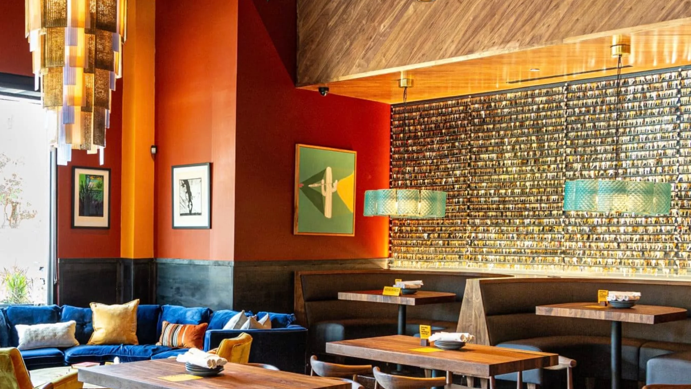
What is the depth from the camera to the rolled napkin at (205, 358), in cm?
418.4
